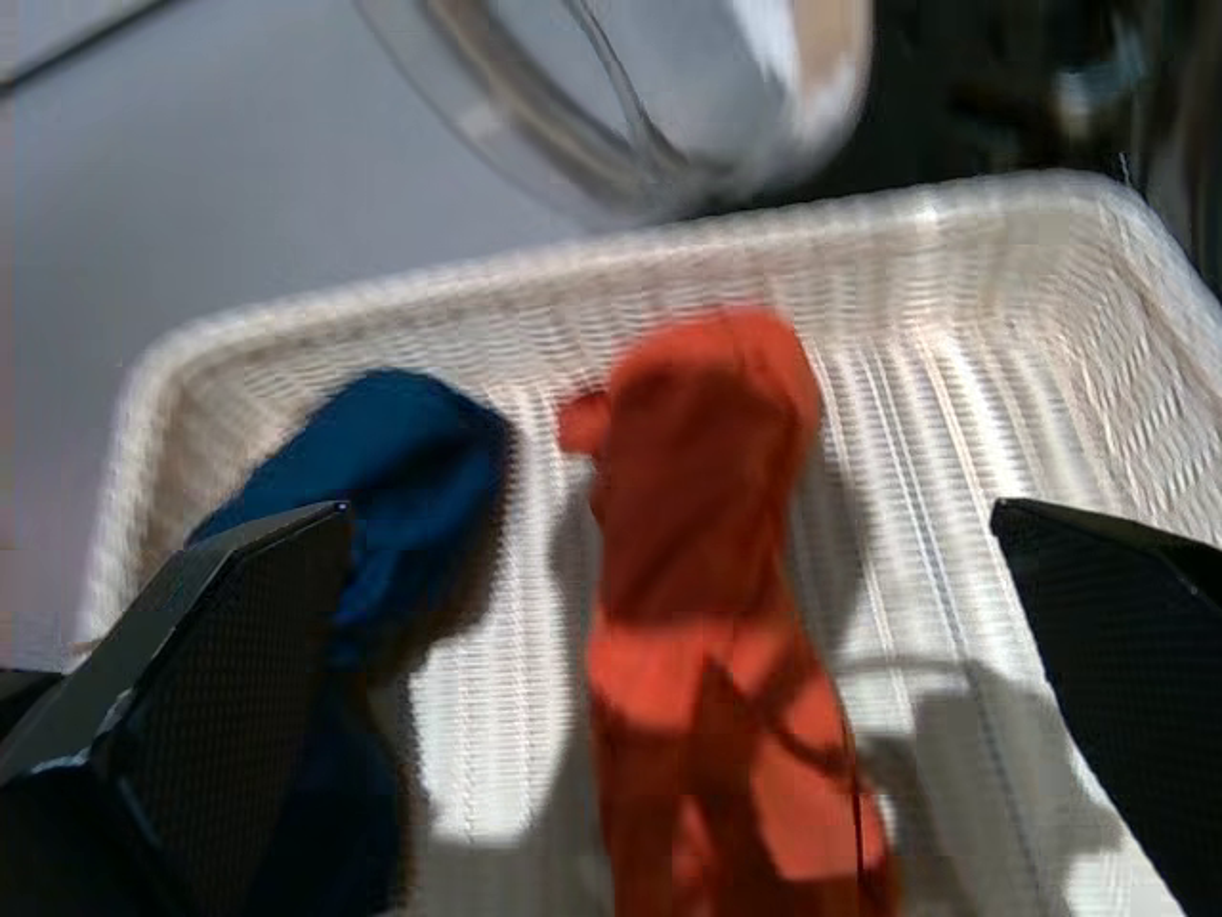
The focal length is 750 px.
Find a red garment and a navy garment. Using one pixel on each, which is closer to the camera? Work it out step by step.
Red garment: pixel (736, 807), depth: about 24.9 cm
Navy garment: pixel (401, 447), depth: about 31.4 cm
Comparison: 24.9 < 31.4
Answer: red garment
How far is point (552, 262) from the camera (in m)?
0.322
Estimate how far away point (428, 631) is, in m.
0.337
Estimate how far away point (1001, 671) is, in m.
0.283
